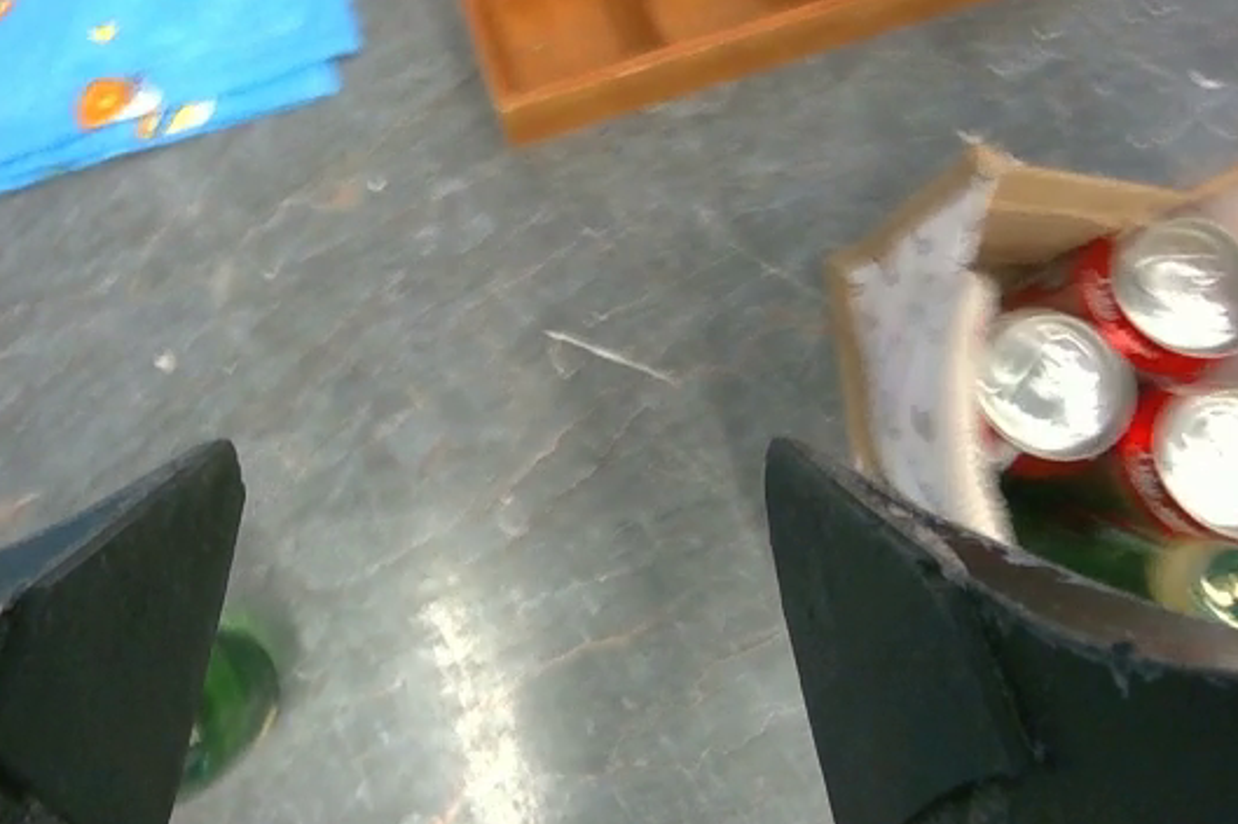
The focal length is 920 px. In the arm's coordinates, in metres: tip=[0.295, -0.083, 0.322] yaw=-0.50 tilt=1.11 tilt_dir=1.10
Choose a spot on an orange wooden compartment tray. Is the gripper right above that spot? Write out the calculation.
Orange wooden compartment tray: at (609, 1)
Going straight down, the gripper lands at: (547, 518)
Error right in the image ≈ 0.040 m
Error up in the image ≈ 0.276 m
Image right, in the arm's axes = (cos(yaw), sin(yaw)) = (cos(-0.50), sin(-0.50)) = (0.878, -0.479)
Image up, in the arm's axes = (-sin(yaw), cos(yaw)) = (0.479, 0.878)
Move = error right * image right + error up * image up = 0.040 * (0.878, -0.479) + 0.276 * (0.479, 0.878) = (0.167, 0.223) m
New position = tip + move = (0.295, -0.083) + (0.167, 0.223) = (0.462, 0.140) m
Distance to move = sqrt(0.167^2 + 0.223^2) = 0.279 m
Lined up (within 0.02 m)? 0.279 >= 0.02, so no
